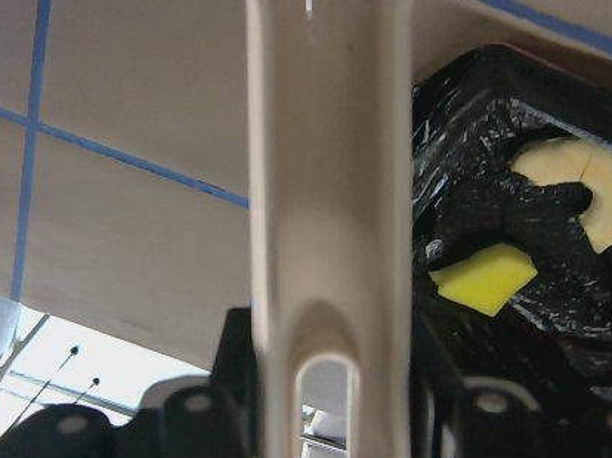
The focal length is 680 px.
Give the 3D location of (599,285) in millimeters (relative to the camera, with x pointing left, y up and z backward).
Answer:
(-222, -43, -533)

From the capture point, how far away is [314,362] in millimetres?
140

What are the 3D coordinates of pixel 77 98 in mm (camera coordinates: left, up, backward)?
(179, 103, -525)

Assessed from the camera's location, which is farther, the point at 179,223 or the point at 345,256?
the point at 179,223

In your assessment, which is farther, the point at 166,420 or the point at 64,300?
the point at 64,300

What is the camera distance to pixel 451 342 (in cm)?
57.3

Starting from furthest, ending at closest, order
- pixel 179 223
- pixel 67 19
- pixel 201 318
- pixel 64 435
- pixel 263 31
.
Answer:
1. pixel 201 318
2. pixel 179 223
3. pixel 67 19
4. pixel 263 31
5. pixel 64 435

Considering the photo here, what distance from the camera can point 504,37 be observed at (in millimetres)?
456

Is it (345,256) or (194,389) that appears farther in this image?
(345,256)

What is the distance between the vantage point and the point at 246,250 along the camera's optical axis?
1.925ft

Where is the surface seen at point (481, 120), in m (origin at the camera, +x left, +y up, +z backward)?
(-0.116, 0.072, -0.456)

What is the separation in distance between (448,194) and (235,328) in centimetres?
38.2

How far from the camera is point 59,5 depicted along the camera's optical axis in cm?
48.3

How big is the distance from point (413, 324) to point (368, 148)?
1.51 inches

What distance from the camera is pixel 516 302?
551mm

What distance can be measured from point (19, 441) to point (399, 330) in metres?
0.072

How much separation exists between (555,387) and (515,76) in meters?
0.280

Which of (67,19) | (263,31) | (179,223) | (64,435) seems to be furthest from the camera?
(179,223)

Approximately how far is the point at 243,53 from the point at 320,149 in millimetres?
370

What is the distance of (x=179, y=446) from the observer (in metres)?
0.096

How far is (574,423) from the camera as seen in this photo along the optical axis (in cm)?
11.2

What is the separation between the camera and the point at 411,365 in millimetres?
138
